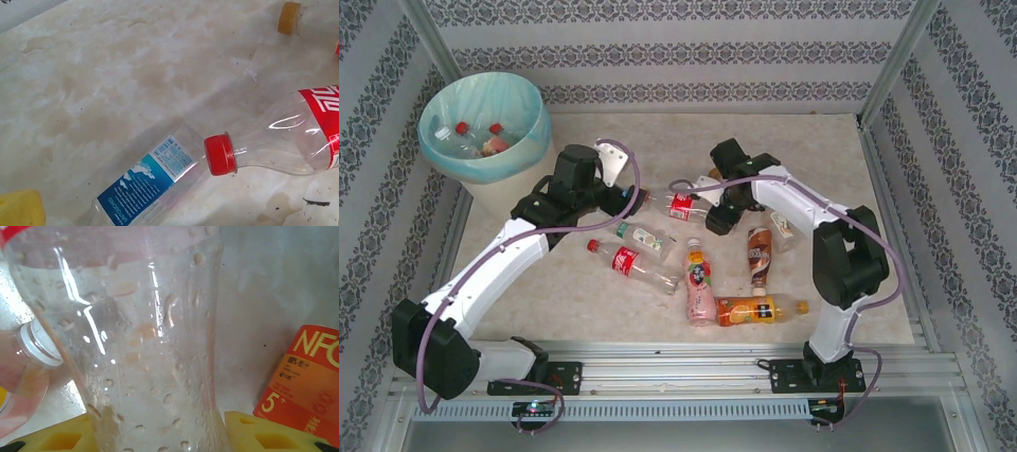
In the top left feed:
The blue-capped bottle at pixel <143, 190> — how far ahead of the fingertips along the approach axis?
14.3 cm
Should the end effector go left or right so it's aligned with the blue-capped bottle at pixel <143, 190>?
left
